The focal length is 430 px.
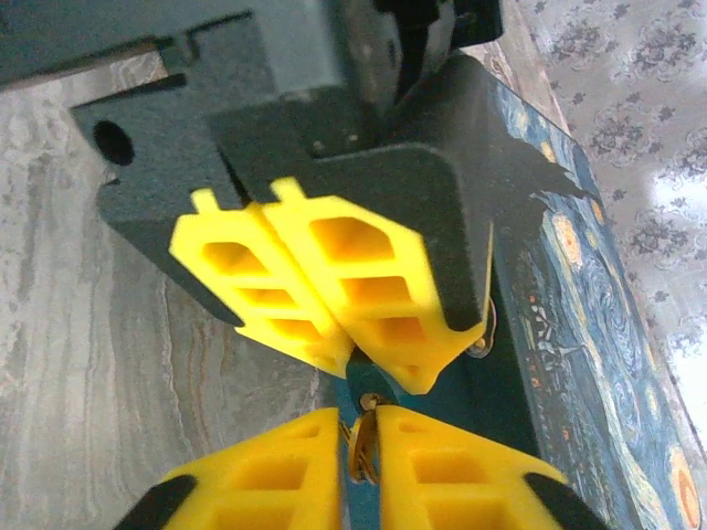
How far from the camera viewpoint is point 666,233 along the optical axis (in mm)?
407

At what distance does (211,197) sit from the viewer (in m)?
0.057

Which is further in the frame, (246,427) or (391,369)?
(246,427)

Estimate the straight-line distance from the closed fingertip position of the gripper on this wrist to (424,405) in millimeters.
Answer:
21

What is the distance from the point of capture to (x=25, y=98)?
12.5 centimetres

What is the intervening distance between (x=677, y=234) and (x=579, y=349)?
1.195 feet

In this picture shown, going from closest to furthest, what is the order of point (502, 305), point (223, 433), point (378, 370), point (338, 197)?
1. point (338, 197)
2. point (378, 370)
3. point (502, 305)
4. point (223, 433)

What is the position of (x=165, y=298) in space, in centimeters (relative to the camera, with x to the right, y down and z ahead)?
(-6.0, 1.1, 13.4)

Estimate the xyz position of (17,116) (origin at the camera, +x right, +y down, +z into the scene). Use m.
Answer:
(-0.097, -0.042, 0.123)

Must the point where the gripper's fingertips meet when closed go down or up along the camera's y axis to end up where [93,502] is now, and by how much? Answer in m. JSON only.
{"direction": "down", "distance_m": 0.024}

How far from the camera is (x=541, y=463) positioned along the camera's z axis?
6.7cm

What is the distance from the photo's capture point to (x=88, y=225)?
12.6 cm

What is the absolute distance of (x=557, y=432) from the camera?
106 millimetres

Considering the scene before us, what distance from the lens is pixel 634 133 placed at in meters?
0.410

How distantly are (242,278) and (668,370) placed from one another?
491mm

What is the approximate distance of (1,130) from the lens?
119mm

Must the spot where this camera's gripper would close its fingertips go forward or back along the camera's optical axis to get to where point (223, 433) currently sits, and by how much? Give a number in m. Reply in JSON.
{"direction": "forward", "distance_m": 0.040}

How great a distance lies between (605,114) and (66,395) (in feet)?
1.591

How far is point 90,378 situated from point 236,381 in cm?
4.3

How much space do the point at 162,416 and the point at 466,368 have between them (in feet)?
0.286

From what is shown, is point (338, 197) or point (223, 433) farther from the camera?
point (223, 433)

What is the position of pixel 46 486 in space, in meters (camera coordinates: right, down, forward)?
(-0.074, 0.053, 0.103)

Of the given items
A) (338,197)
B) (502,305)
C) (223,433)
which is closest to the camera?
(338,197)

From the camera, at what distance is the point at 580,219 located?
0.163 meters

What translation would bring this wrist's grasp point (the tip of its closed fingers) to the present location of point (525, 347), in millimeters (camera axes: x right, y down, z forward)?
(42, -15, 15)

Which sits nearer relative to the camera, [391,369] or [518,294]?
[391,369]

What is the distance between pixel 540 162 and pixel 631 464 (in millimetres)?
103
